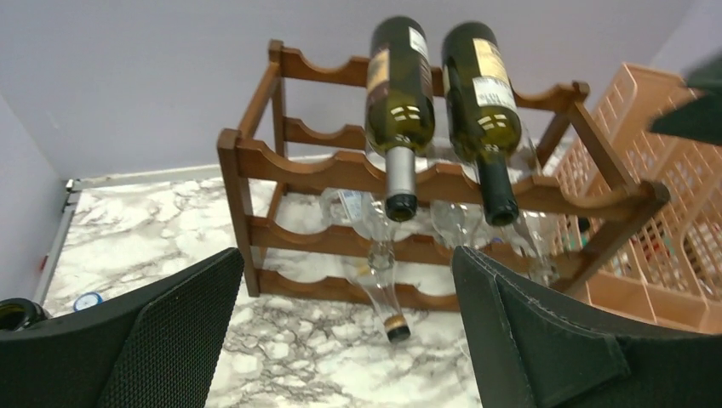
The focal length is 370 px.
<question>where's the dark green wine bottle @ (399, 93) relative to the fingertips? xyz in meters, axes x right, y down, z forward</question>
<answer>(0.043, -0.134, 0.219)</answer>
